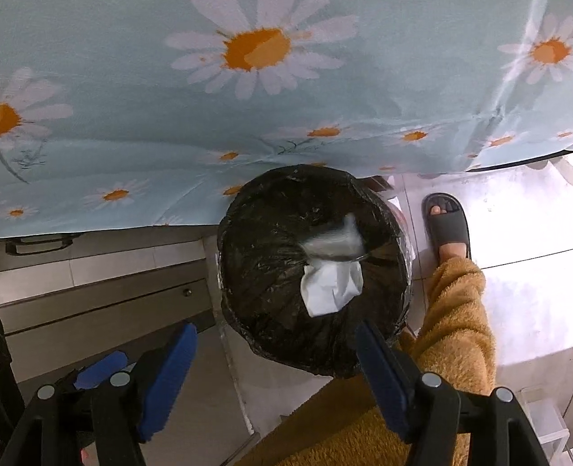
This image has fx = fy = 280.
### Compared to the spot at pixel [142, 172], how much farther from the lens is the spot at pixel [240, 420]?
(A) 42.0 cm
(B) 87.1 cm
B

### How much distance lies between the spot at pixel [190, 296] and the spot at pixel [442, 455], point to point?
(A) 197.1 cm
(B) 103.0 cm
B

### What depth does the camera see the spot at pixel [335, 205] at?
(A) 36.3 cm
(B) 17.7 cm
A

### How far into the scene is the spot at pixel [442, 455], counting from the camera?
(A) 4.0 cm
(B) 2.0 cm
(C) 16.5 cm
(D) 8.2 cm
A

